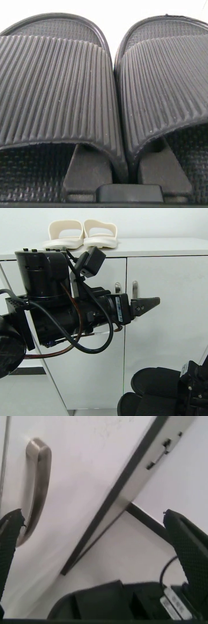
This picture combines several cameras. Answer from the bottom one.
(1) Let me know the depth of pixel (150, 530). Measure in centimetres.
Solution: 132.3 cm
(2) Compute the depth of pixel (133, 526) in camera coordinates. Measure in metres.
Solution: 1.265 m
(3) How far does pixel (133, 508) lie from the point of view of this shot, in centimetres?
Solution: 123.9 cm
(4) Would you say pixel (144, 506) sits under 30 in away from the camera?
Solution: no
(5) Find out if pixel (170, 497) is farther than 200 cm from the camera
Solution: no
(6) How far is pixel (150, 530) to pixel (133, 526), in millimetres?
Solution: 132 mm
